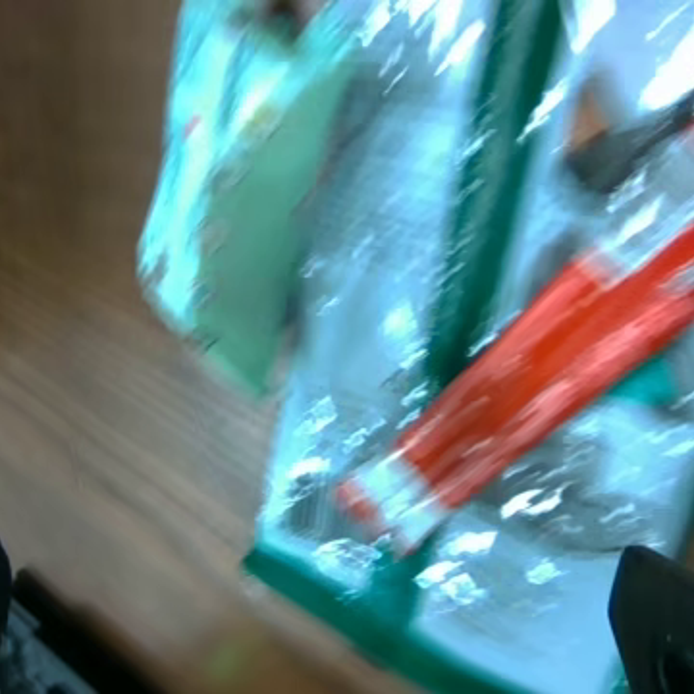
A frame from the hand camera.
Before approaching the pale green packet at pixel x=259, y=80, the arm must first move 0.01 metres left and 0.07 metres up.
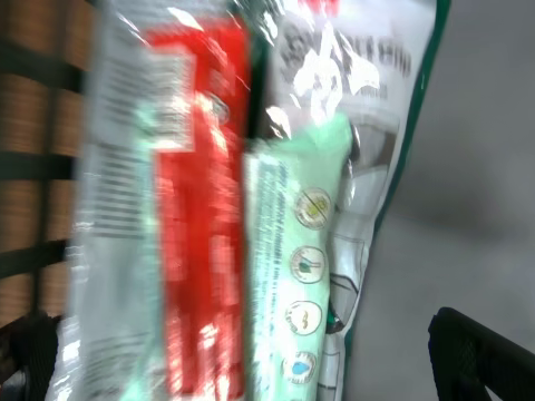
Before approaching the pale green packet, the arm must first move 0.02 metres right and 0.03 metres up.
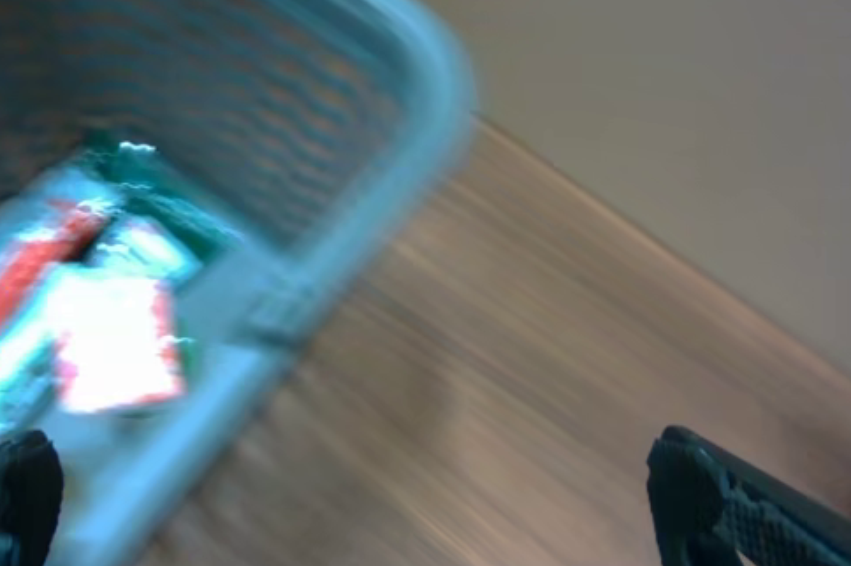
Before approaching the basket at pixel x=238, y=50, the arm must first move 0.07 metres left and 0.03 metres up.
